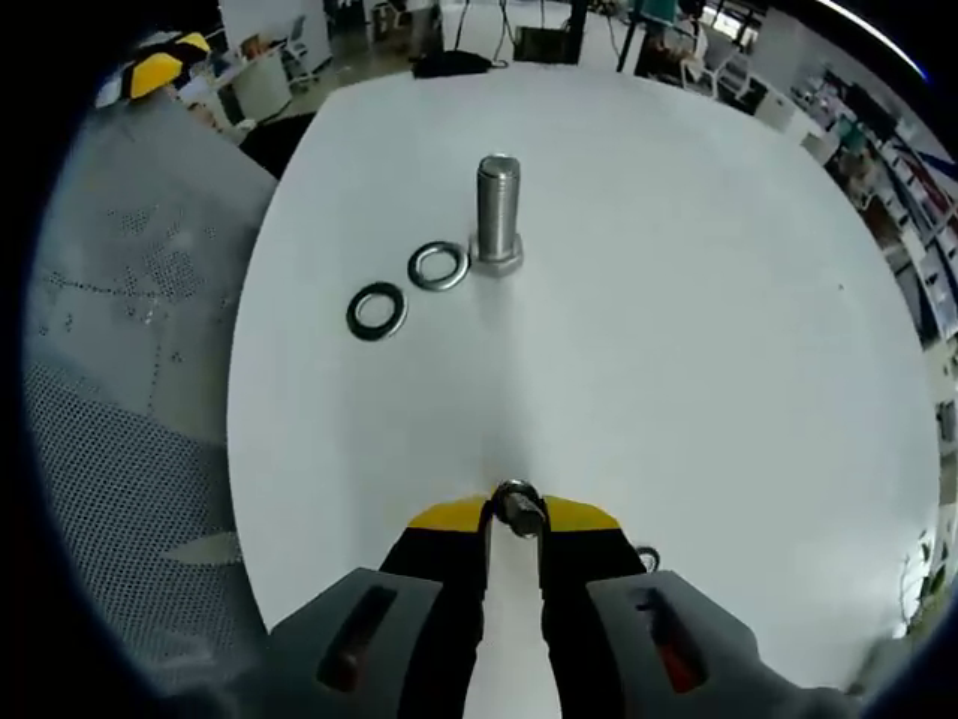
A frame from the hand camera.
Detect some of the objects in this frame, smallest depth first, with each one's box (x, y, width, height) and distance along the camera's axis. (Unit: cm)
- silver metal bolt: [470, 154, 52, 123], 15.7 cm
- metal washer: [346, 282, 63, 60], 16.7 cm
- metal washer: [407, 241, 63, 51], 17.8 cm

